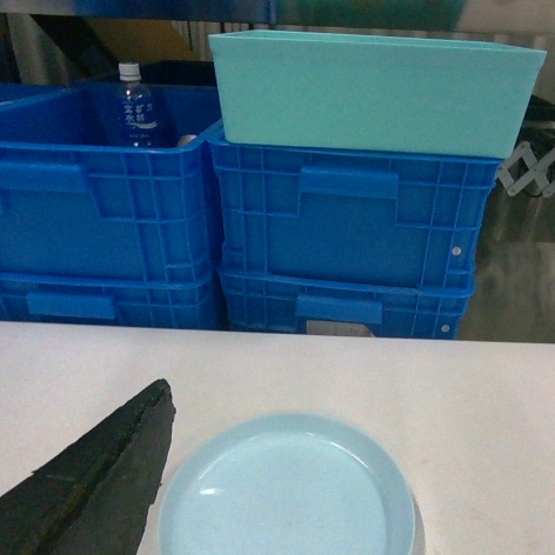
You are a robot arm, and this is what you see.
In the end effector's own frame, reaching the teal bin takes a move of 3 cm right, 1 cm up and 42 cm forward.
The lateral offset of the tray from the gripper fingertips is 4 cm left.
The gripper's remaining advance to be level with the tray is 16 cm.
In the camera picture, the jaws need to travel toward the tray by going down.
